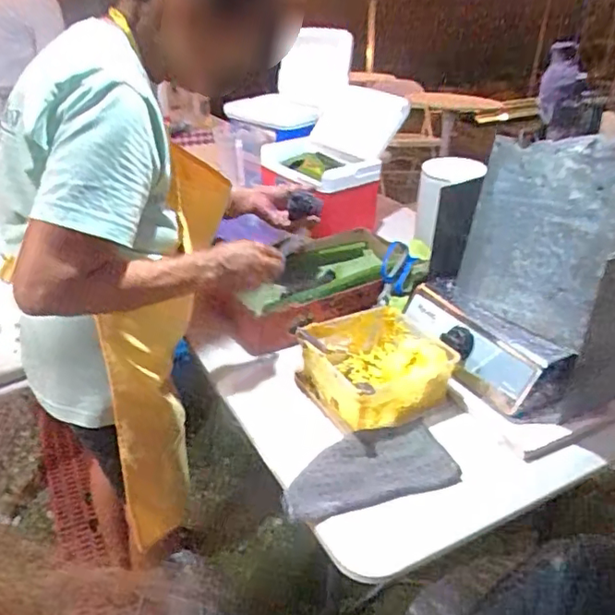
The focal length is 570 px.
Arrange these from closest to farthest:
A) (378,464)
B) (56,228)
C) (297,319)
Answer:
(56,228)
(378,464)
(297,319)

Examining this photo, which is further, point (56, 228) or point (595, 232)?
point (595, 232)

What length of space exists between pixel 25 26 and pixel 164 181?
244mm

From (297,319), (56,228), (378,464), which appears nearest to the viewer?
(56,228)

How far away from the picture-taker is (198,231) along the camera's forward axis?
1.016 metres

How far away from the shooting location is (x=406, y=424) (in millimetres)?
817

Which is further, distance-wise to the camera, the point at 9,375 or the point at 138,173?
the point at 9,375

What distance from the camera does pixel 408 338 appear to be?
36.24 inches

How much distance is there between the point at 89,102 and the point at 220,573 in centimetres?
70.9

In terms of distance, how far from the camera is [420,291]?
98.4 centimetres

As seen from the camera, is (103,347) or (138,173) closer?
(138,173)

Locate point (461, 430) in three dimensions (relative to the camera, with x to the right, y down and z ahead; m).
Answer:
(0.229, 0.183, 0.854)

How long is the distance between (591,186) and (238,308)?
22.32 inches

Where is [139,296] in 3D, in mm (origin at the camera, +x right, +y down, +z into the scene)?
(-223, -14, 764)

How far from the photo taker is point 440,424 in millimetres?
867

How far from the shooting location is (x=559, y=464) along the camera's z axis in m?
0.783

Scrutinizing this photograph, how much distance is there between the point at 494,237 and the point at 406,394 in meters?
0.279

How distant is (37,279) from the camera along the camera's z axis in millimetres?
741

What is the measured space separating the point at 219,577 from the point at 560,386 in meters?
0.596

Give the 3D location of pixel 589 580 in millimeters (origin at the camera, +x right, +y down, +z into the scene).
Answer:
(412, 399, 839)

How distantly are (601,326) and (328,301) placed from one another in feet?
1.443

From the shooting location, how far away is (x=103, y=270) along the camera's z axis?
718mm

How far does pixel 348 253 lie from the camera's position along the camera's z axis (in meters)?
1.238
